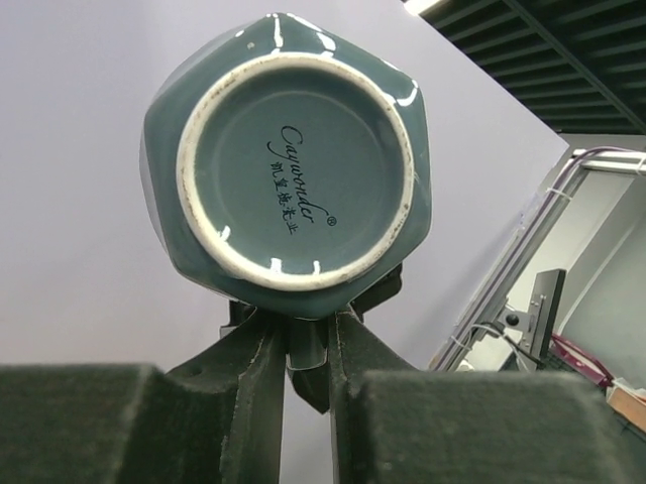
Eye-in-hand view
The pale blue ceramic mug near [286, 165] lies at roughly 9.2 centimetres from the camera.
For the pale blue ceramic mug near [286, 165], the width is 7.2 centimetres.
